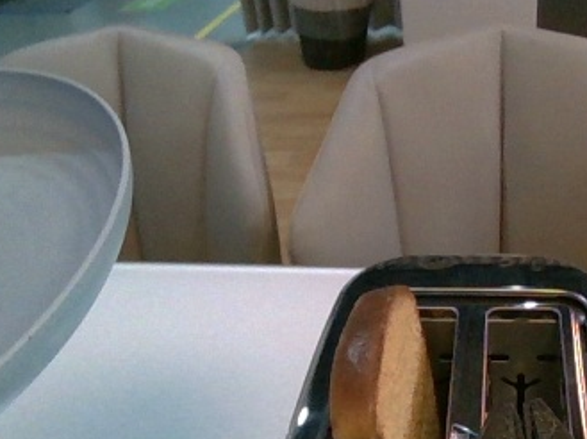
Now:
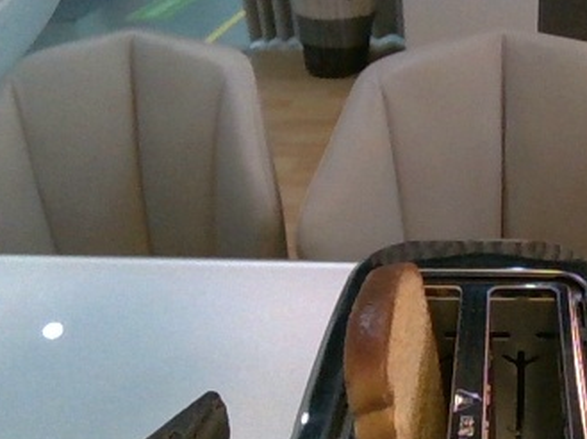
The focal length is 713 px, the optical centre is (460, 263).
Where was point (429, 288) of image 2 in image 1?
[423, 309]
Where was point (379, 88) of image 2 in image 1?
[374, 87]
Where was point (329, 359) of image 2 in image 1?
[317, 386]
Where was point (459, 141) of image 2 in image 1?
[456, 141]
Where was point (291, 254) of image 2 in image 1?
[284, 255]
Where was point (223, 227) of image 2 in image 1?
[215, 229]
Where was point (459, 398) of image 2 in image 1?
[454, 434]
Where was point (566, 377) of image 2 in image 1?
[569, 407]
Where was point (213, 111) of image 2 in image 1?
[203, 110]
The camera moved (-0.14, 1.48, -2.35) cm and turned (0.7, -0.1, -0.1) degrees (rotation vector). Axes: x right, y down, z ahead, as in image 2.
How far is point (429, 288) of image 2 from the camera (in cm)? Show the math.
In image 1: (423, 309)
Lens distortion: small
Without the rotation = (423, 309) rotated by (-0.7, 0.1, 0.1) degrees = (424, 318)
Shift in y = 318 − 288 = 30 px
Pixels from centre = 318 − 263 = 55 px
Depth = (focal length × move down − pixels from centre × move ahead) ÷ shift = (713 × 1.48 − 55 × (-2.35)) ÷ 30 = (1055.24 − (-129.25)) ÷ 30 = 1184.49 ÷ 30 = 39.5 cm
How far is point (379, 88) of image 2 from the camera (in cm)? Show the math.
In image 1: (374, 87)
Lens distortion: small
Without the rotation = (374, 87) rotated by (-0.7, 0.1, 0.1) degrees = (376, 96)
Shift in y = 96 − 88 = 8 px, too small to triangulate
Depth by eye ≈ 87.0 cm
